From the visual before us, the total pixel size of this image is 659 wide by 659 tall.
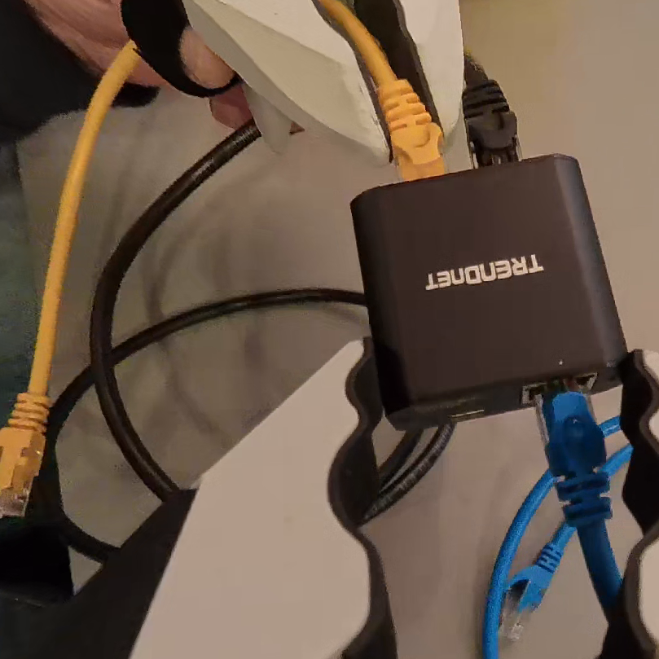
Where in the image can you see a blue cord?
[572, 445]

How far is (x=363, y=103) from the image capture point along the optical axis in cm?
16.0

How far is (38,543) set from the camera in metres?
0.35

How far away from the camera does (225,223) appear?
353 millimetres

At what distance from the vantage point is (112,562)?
87 mm

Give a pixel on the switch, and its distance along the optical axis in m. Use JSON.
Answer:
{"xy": [479, 276], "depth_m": 0.137}

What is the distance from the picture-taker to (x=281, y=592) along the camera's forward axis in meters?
0.08

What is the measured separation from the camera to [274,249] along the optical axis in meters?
0.34

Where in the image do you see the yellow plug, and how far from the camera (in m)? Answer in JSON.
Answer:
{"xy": [411, 140], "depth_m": 0.158}
